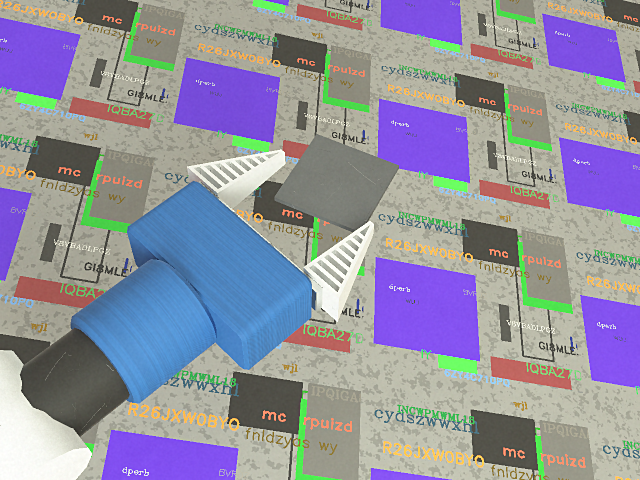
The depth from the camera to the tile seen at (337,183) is 63 centimeters.
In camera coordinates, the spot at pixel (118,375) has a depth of 53 centimeters.
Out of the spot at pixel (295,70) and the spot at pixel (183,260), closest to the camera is the spot at pixel (183,260).
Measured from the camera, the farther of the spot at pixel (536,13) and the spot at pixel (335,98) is the spot at pixel (536,13).
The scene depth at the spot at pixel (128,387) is 53 centimeters.
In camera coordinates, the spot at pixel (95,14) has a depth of 90 centimeters.
